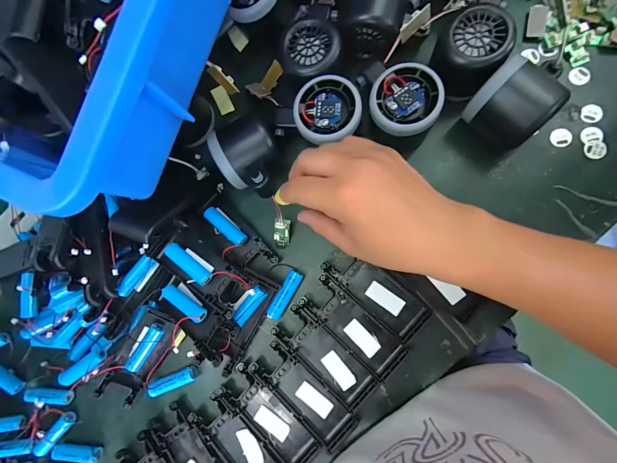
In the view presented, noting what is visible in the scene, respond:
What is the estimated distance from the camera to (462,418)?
21.8cm

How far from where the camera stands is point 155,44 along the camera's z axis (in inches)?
6.19

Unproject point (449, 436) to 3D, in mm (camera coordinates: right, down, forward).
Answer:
(96, 140, 205)

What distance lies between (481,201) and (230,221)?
243 millimetres

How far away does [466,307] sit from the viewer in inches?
10.30

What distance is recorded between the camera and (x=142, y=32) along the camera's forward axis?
0.482 feet

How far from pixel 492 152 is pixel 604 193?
95mm

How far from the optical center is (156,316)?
0.978 feet

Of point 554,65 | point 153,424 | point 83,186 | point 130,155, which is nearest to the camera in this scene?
point 83,186

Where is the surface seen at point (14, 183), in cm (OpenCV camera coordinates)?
(-14.8, -2.4, 15.1)

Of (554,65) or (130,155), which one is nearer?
(130,155)

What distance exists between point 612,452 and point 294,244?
0.841 ft

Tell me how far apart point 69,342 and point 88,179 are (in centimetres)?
26.1

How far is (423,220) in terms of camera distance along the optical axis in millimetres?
175

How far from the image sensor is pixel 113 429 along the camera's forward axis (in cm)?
31.6

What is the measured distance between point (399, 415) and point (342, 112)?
26.0 centimetres

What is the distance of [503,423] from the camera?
210mm

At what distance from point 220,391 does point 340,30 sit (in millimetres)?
351

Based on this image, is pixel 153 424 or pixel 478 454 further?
pixel 153 424

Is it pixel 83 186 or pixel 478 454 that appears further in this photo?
pixel 478 454

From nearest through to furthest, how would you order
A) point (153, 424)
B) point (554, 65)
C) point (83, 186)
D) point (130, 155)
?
point (83, 186) < point (130, 155) < point (554, 65) < point (153, 424)

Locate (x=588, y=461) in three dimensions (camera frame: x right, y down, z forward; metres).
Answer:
(0.156, 0.129, 0.168)

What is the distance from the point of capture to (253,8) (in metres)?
0.278
